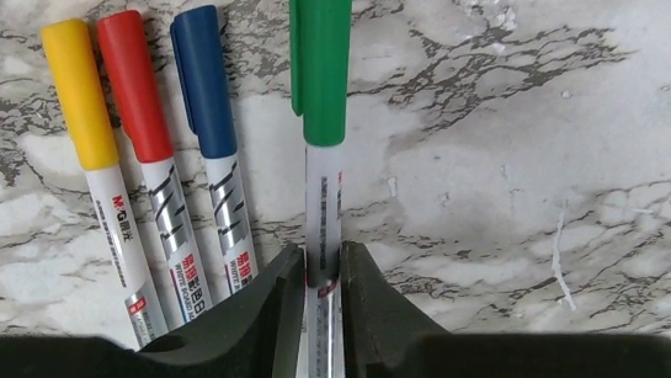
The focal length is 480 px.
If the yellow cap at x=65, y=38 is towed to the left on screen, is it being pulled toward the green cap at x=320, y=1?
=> no
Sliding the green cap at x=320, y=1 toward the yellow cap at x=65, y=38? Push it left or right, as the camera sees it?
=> left
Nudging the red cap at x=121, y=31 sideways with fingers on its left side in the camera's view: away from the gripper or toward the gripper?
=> toward the gripper
